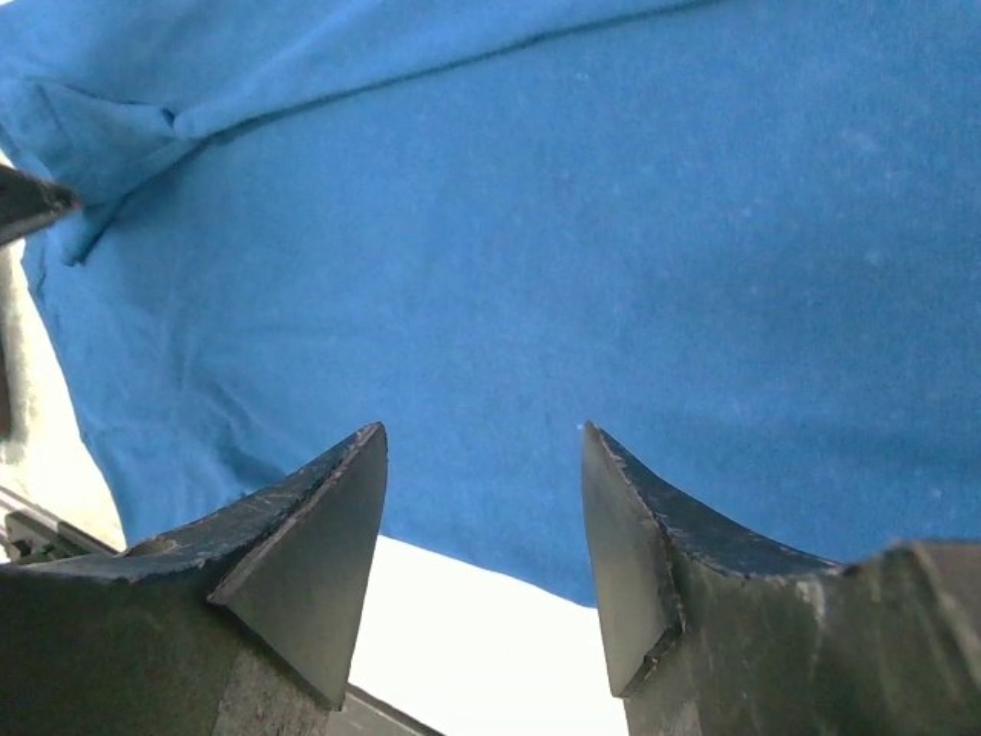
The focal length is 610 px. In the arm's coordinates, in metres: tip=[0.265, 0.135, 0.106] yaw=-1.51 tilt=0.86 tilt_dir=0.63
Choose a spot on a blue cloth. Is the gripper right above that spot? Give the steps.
Blue cloth: at (482, 229)
Where the gripper would land: (623, 374)
Gap right in the picture ≈ -0.062 m
Gap up in the picture ≈ 0.055 m
Picture right, in the arm's axes = (cos(yaw), sin(yaw)) = (cos(-1.51), sin(-1.51)) = (0.061, -0.998)
Picture up, in the arm's axes = (-sin(yaw), cos(yaw)) = (0.998, 0.061)
Move = gap right · picture right + gap up · picture up = -0.062 · (0.061, -0.998) + 0.055 · (0.998, 0.061) = (0.051, 0.065) m
Target = tip + move = (0.265, 0.135) + (0.051, 0.065) = (0.316, 0.200) m
Length of the move = √(0.051² + 0.065²) = 0.083 m
Lined up (within 0.02 m)? 0.083 ≥ 0.02, so no
